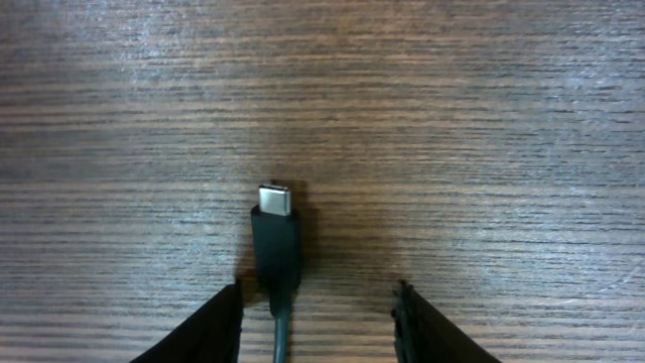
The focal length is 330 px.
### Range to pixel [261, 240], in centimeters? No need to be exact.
9 cm

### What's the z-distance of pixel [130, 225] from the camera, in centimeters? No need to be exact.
9 cm

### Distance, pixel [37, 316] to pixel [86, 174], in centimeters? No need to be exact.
6 cm

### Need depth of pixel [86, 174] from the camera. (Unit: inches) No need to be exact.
3 in

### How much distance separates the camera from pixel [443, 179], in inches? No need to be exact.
3 in

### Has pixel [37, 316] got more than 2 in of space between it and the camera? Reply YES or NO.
YES

